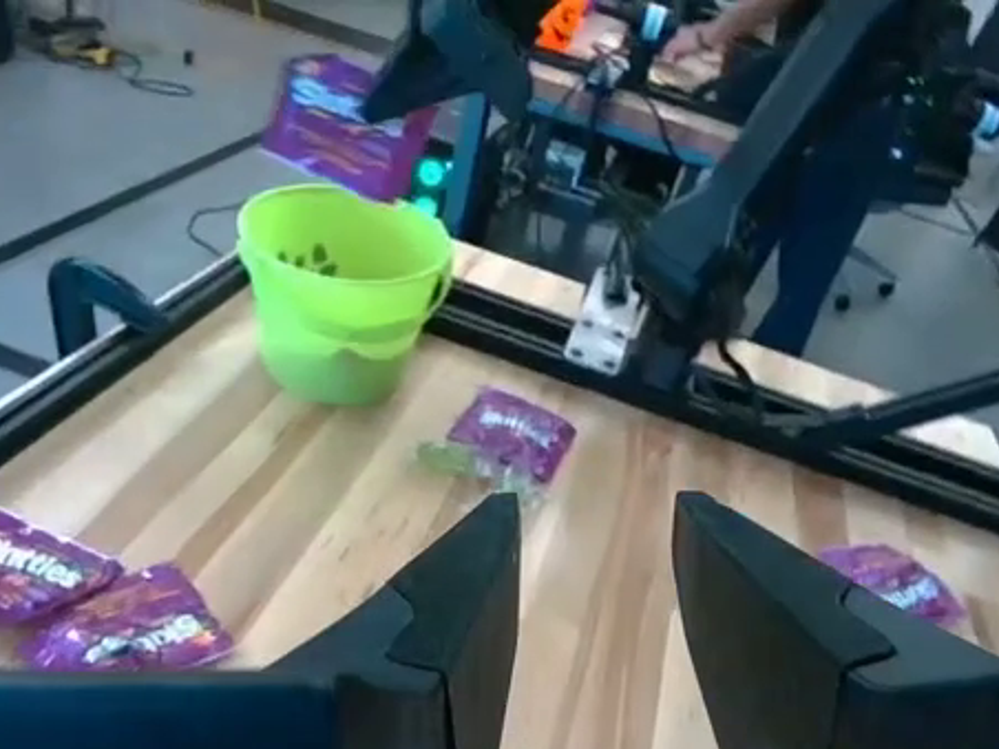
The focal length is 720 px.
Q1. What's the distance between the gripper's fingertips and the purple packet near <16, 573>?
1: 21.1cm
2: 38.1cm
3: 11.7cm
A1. 2

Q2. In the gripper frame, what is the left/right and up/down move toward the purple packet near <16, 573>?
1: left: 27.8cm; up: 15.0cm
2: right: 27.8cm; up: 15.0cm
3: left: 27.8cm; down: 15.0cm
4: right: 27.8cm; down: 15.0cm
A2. 3

